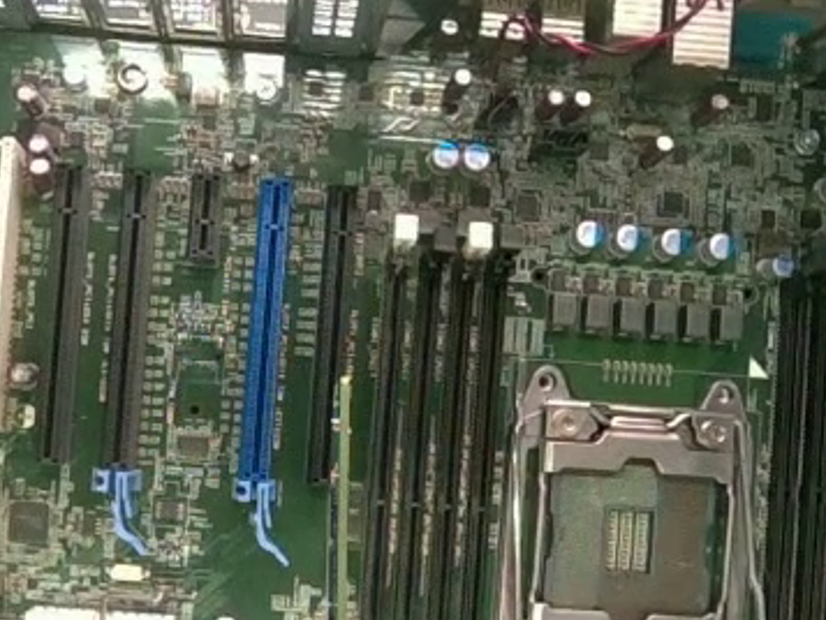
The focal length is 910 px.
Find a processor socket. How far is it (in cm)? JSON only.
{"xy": [625, 567], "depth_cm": 27.8}
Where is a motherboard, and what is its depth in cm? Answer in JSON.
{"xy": [600, 292], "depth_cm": 28.1}
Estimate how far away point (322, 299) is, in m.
0.278
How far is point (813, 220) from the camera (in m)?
0.285
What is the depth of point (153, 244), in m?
0.278
